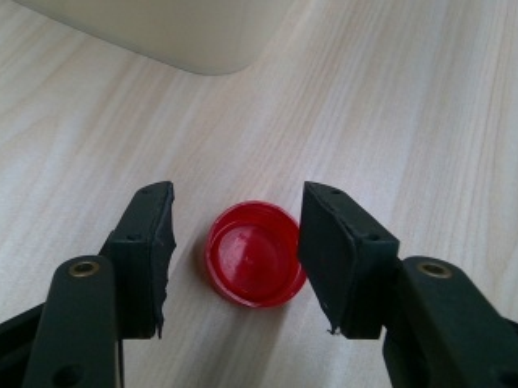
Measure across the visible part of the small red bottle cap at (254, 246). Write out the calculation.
Real span ≈ 3.4 cm
Edge pixels: (254, 201), (254, 306)
Apparent span = 306 - 201 = 105 px
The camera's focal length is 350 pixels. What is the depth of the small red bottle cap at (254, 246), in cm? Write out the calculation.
Distance from the camera = focal length · real span / apparent span = 350 · 3.4 / 105 = 11.3 cm
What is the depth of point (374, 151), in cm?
14.1
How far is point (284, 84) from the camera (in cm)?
15.1
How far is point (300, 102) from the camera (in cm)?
14.8
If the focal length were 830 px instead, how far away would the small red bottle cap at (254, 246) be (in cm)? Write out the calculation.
Distance from the camera = focal length · real span / apparent span = 830 · 3.4 / 105 = 26.9 cm
